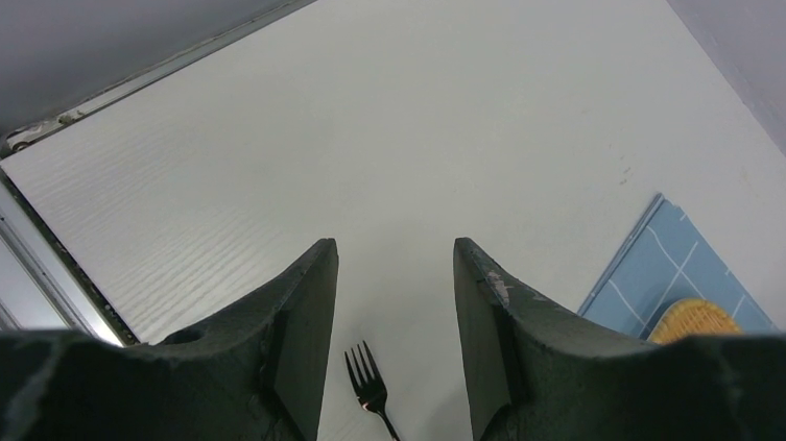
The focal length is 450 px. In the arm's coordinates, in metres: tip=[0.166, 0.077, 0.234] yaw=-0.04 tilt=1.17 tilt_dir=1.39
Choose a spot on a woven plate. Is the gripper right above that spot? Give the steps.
Woven plate: pixel (693, 316)
Where the gripper would land: (305, 288)
Offset right in the picture ~ 0.384 m
Offset up in the picture ~ -0.026 m
Picture right, in the arm's axes = (cos(yaw), sin(yaw)) = (cos(-0.04), sin(-0.04)) = (0.999, -0.040)
Picture up, in the arm's axes = (-sin(yaw), cos(yaw)) = (0.040, 0.999)
Move = offset right * picture right + offset up * picture up = 0.384 * (0.999, -0.040) + (-0.026) * (0.040, 0.999) = (0.383, -0.041) m
New position = tip + move = (0.166, 0.077) + (0.383, -0.041) = (0.549, 0.036) m
Length of the move = sqrt(0.383**2 + (-0.041)**2) = 0.385 m
Lined up (within 0.02 m)? 0.385 >= 0.02, so no
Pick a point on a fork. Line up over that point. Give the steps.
Fork: pixel (366, 383)
Where the gripper would land: (305, 288)
Offset right in the picture ~ 0.051 m
Offset up in the picture ~ -0.073 m
Picture right, in the arm's axes = (cos(yaw), sin(yaw)) = (cos(-0.04), sin(-0.04)) = (0.999, -0.040)
Picture up, in the arm's axes = (-sin(yaw), cos(yaw)) = (0.040, 0.999)
Move = offset right * picture right + offset up * picture up = 0.051 * (0.999, -0.040) + (-0.073) * (0.040, 0.999) = (0.048, -0.075) m
New position = tip + move = (0.166, 0.077) + (0.048, -0.075) = (0.214, 0.002) m
Length of the move = sqrt(0.048**2 + (-0.075)**2) = 0.089 m
Lined up before moving (within 0.02 m)? 0.089 >= 0.02, so no
